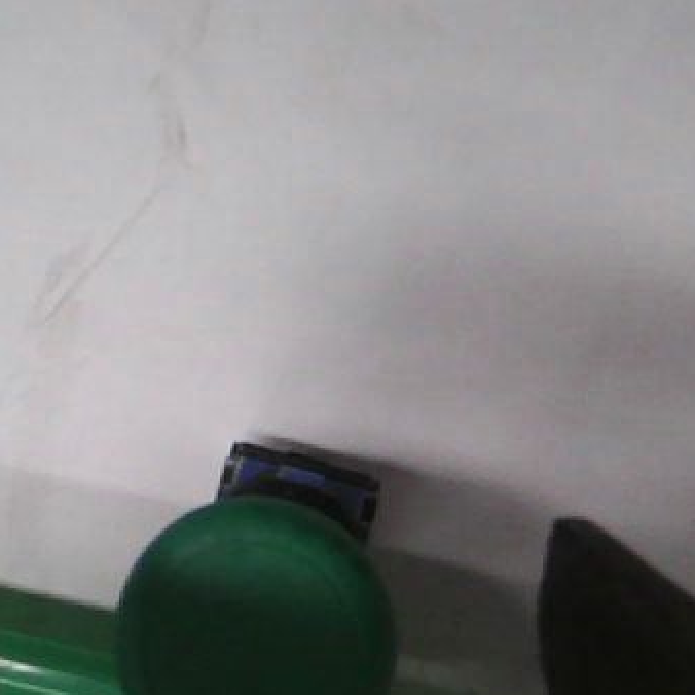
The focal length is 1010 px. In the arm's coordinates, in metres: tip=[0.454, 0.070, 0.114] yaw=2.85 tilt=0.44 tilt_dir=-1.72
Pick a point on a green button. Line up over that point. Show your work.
Green button: pixel (255, 640)
Where the gripper would land: (288, 577)
Error right in the image ≈ -0.005 m
Error up in the image ≈ -0.009 m
Image right, in the arm's axes = (cos(yaw), sin(yaw)) = (cos(2.85), sin(2.85)) = (-0.958, 0.287)
Image up, in the arm's axes = (-sin(yaw), cos(yaw)) = (-0.287, -0.958)
Move = error right × image right + error up × image up = -0.005 × (-0.958, 0.287) + (-0.009) × (-0.287, -0.958) = (0.007, 0.007) m
Goal = tip + move = (0.454, 0.070) + (0.007, 0.007) = (0.461, 0.077) m
Distance to move = √(0.007² + 0.007²) = 0.010 m
Lined up to begin with (within 0.02 m)? 0.010 < 0.02, so yes
